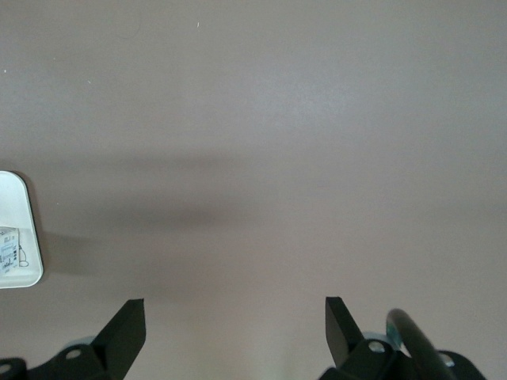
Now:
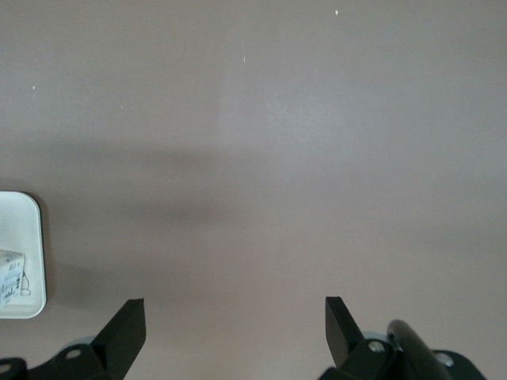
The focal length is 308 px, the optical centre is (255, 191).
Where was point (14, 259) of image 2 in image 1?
[8, 232]
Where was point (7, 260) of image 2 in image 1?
[1, 233]
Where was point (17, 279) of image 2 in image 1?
[14, 251]
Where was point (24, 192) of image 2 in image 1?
[10, 171]
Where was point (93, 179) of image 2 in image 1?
[72, 153]
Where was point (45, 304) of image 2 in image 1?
[42, 274]
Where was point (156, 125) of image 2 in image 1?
[123, 96]
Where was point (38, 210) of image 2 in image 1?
[25, 187]
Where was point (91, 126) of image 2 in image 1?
[63, 103]
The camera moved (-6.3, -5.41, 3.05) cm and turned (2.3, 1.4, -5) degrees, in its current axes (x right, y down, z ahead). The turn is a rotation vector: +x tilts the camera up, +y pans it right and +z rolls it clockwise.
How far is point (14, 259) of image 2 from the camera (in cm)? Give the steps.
In image 1: (8, 232)
Lens distortion: small
Without the rotation = (8, 232) rotated by (-2.3, -1.4, 5) degrees = (-9, 223)
Parallax in y = 223 − 259 = -36 px
Pixels from centre = 223 − 191 = 32 px
Depth = (focal length × move down − pixels from centre × move ahead) / parallax = (308 × (-5.41) − 32 × 3.05) / (-36) = (-1666.28 − 97.6) / (-36) = -1763.88 / (-36) = 49.0 cm
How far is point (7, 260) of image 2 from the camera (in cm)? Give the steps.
In image 1: (1, 233)
Lens distortion: small
Without the rotation = (1, 233) rotated by (-2.3, -1.4, 5) degrees = (-17, 223)
Parallax in y = 223 − 260 = -37 px
Pixels from centre = 223 − 191 = 32 px
Depth = (focal length × move down − pixels from centre × move ahead) / parallax = (308 × (-5.41) − 32 × 3.05) / (-37) = (-1666.28 − 97.6) / (-37) = -1763.88 / (-37) = 47.7 cm
